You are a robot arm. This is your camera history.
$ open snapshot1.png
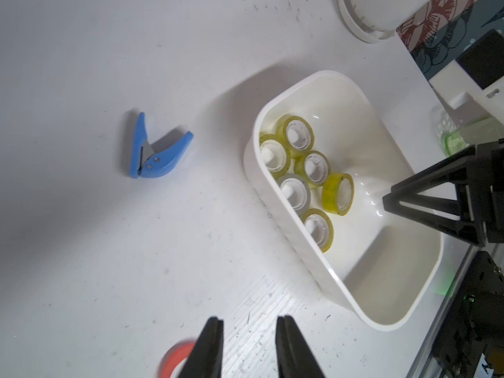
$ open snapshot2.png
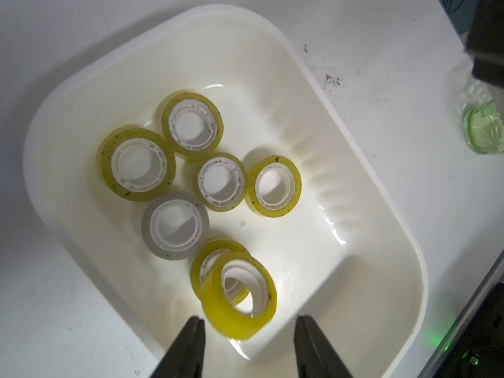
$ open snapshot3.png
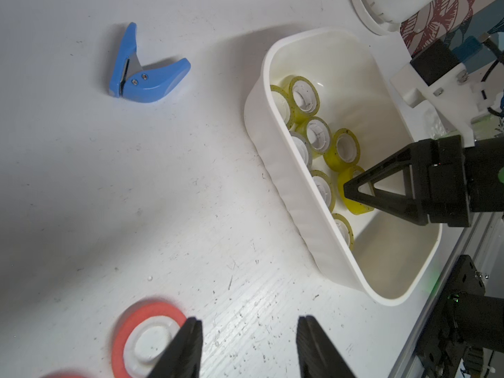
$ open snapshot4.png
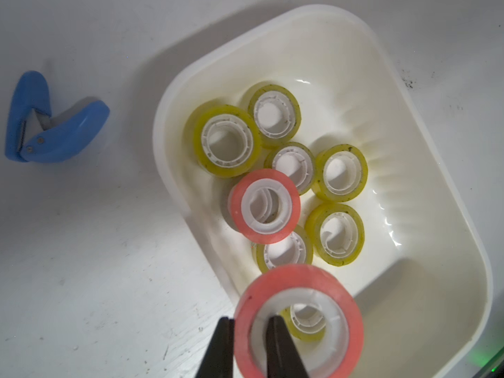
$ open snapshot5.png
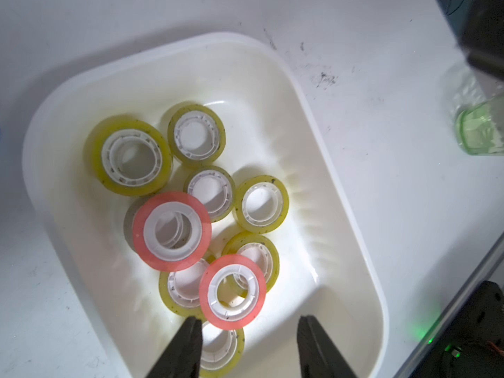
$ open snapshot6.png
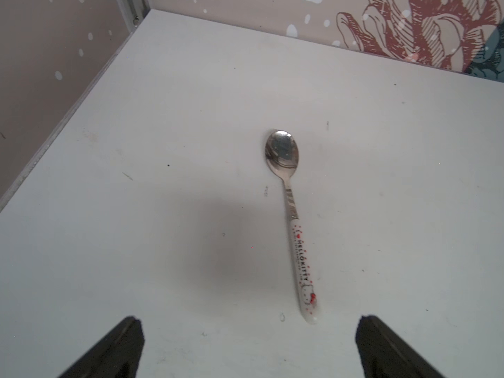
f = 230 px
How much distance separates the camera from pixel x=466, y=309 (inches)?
Approx. 8.0 inches.
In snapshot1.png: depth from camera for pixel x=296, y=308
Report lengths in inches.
Approx. 10.4 inches.
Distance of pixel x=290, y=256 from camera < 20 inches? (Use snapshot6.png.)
Yep.
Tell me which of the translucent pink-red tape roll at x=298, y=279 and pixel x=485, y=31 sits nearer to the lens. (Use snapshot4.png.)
The translucent pink-red tape roll at x=298, y=279.
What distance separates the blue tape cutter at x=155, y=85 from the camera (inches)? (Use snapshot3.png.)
Approx. 7.4 inches.
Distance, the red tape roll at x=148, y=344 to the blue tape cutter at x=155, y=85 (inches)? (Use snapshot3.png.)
Approx. 7.3 inches.
